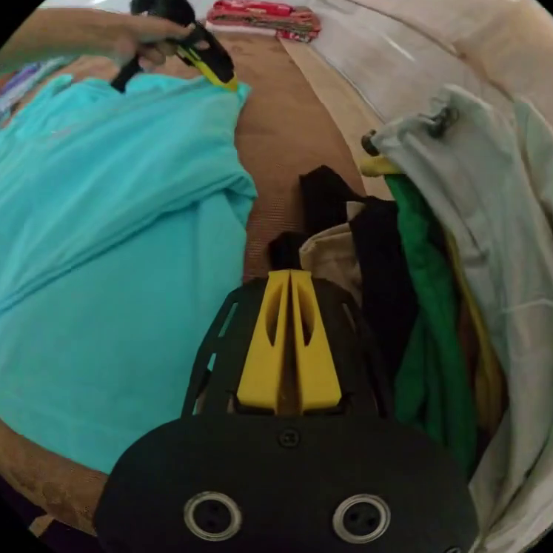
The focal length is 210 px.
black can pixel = no black can visible
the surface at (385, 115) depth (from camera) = 358 millimeters
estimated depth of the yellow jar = not in view
